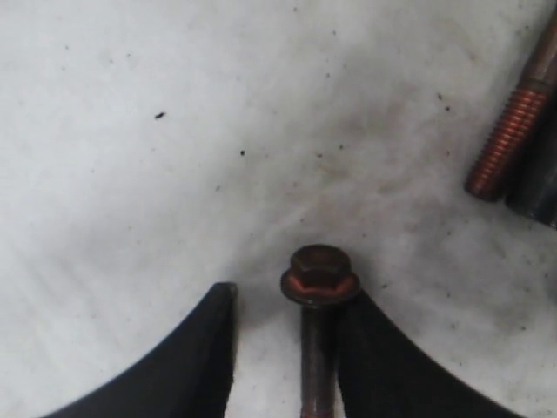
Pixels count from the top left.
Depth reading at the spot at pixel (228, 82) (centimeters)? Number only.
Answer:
11.1
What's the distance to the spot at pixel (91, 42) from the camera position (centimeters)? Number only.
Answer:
11.2
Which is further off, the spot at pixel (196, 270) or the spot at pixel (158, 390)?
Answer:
spot at pixel (196, 270)
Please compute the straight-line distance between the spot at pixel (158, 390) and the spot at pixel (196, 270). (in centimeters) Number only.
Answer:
5.9
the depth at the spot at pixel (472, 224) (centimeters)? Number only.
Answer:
11.3
